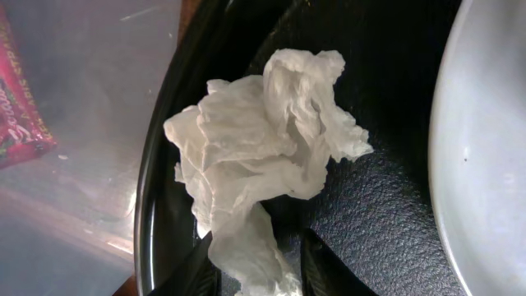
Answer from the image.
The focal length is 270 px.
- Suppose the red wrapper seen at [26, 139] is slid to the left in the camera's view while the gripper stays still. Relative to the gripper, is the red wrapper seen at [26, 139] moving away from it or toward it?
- away from it
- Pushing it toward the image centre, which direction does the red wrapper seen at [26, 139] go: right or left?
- right
